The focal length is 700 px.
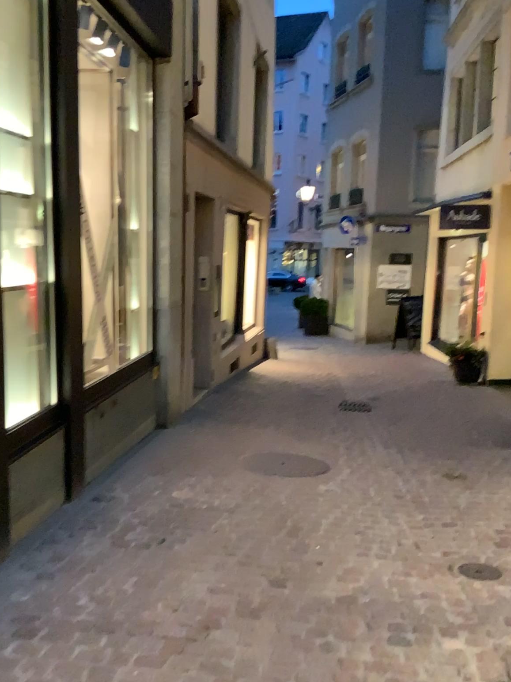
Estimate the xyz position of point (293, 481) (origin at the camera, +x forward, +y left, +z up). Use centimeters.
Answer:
(467, -25, -94)

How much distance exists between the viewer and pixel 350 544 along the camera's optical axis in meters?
3.64

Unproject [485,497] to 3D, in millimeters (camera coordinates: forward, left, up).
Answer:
(4341, -1424, -970)

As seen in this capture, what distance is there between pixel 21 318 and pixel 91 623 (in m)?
1.43

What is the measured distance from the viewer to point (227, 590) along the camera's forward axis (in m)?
3.01

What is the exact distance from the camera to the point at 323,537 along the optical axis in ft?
12.2

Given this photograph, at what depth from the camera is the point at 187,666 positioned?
2381 mm

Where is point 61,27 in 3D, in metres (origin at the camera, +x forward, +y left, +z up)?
(3.89, 1.06, 1.72)

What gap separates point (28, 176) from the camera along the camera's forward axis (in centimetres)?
341

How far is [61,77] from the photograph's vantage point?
12.7 feet

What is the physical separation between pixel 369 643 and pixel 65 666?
3.63 feet

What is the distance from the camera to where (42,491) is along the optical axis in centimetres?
385

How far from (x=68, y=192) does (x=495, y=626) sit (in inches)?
120

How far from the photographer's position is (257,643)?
8.43 ft

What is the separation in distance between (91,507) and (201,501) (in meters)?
0.64

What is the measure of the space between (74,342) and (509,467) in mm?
3048

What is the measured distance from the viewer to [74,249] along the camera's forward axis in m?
4.09
